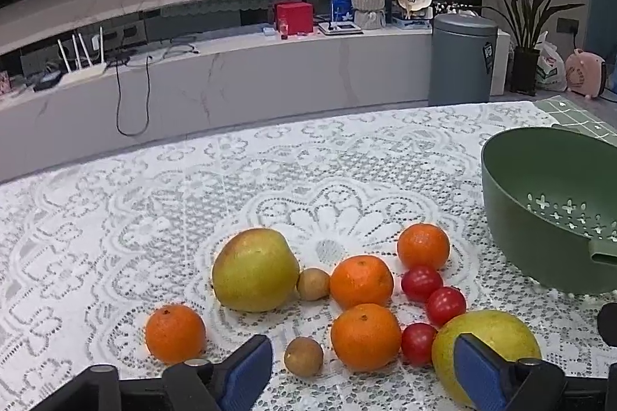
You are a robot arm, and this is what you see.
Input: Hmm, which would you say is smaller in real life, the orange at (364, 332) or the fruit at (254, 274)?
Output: the orange
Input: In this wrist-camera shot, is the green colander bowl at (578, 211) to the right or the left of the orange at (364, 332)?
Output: right
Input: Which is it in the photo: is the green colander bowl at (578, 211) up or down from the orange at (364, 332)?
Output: up
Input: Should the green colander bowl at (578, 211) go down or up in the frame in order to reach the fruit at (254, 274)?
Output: down
